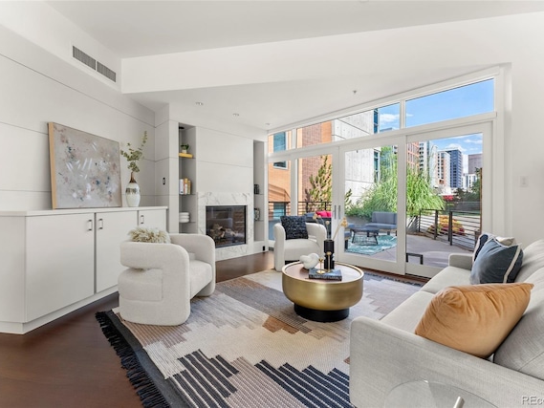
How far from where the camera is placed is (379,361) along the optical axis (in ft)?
3.50

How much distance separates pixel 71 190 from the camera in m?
3.10

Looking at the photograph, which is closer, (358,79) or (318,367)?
(318,367)

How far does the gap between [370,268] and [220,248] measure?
8.64 feet

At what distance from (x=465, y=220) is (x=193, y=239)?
3.39 meters

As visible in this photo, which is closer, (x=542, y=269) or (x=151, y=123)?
(x=542, y=269)

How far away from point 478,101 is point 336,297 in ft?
9.92

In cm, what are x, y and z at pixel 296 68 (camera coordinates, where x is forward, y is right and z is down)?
(340, 32, -171)

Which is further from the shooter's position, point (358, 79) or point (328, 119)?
point (328, 119)

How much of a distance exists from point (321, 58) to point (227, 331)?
3.22 metres

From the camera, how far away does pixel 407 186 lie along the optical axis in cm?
390

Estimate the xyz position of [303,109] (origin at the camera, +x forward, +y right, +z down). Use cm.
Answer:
(458, 54, -161)

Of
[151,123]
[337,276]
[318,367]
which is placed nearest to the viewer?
[318,367]

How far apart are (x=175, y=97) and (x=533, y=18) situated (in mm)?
4378

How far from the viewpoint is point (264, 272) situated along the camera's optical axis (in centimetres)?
407

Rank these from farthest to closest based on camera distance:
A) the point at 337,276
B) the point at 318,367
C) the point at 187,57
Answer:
the point at 187,57
the point at 337,276
the point at 318,367

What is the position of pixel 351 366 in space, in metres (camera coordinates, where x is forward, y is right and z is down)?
(1.15, 0.34, 0.70)

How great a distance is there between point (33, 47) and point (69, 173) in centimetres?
127

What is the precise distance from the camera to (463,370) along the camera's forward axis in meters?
0.88

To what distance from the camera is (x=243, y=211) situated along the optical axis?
5485 millimetres

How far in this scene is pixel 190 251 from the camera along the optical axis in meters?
3.11

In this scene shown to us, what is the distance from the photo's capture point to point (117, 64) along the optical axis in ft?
12.5

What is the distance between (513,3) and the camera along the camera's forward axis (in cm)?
263
